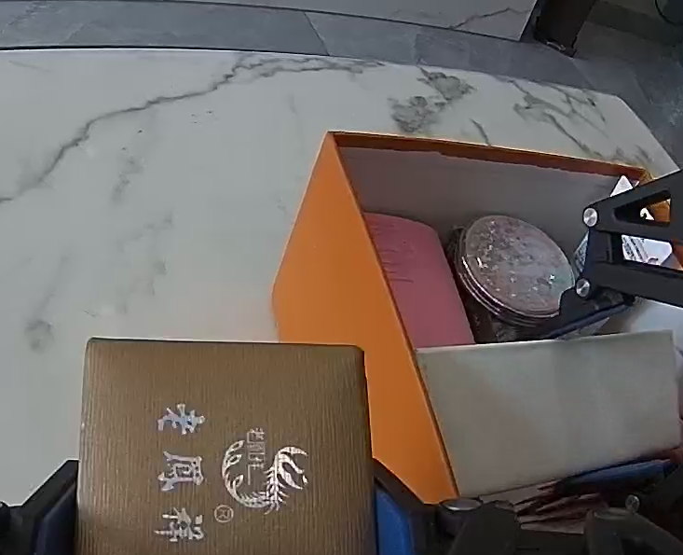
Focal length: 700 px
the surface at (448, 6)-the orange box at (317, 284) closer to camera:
orange box at (317, 284)
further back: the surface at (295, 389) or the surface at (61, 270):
surface at (61, 270)
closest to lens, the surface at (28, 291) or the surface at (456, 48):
surface at (28, 291)
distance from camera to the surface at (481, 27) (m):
1.66
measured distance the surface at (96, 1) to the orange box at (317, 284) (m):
1.24
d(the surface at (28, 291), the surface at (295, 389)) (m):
0.26
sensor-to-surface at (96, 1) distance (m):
1.31
